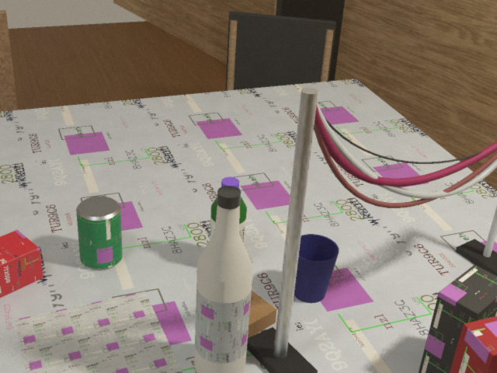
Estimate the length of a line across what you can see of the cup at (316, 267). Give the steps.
Physical size ≈ 11.3 cm
Endpoints: (312, 302), (320, 235)
Size in the image = √((320 − 312)² + (302 − 235)²) = 67 px
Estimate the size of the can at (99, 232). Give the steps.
Physical size ≈ 12.6 cm
Endpoints: (98, 196), (100, 269)
Size in the image = √((100 − 98)² + (269 − 196)²) = 73 px
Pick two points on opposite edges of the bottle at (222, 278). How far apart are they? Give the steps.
Physical size ≈ 7.4 cm
Endpoints: (196, 278), (251, 280)
Size in the image = √((251 − 196)² + (280 − 278)²) = 55 px
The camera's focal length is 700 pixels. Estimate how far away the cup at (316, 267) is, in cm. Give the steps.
Depth = focal length × physical size ÷ size in the image = 700 × 11.3 ÷ 67 = 118.1 cm
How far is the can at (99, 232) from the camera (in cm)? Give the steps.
Depth = focal length × physical size ÷ size in the image = 700 × 12.6 ÷ 73 = 120.8 cm
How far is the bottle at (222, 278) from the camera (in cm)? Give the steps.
Depth = focal length × physical size ÷ size in the image = 700 × 7.4 ÷ 55 = 94.2 cm
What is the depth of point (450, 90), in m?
3.253
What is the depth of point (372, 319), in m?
1.154
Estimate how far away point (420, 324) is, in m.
1.151
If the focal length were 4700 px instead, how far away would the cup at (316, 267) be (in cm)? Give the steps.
Depth = focal length × physical size ÷ size in the image = 4700 × 11.3 ÷ 67 = 792.7 cm
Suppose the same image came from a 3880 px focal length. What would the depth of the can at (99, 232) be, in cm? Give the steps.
Depth = focal length × physical size ÷ size in the image = 3880 × 12.6 ÷ 73 = 669.7 cm
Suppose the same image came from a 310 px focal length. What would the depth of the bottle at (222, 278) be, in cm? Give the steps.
Depth = focal length × physical size ÷ size in the image = 310 × 7.4 ÷ 55 = 41.7 cm
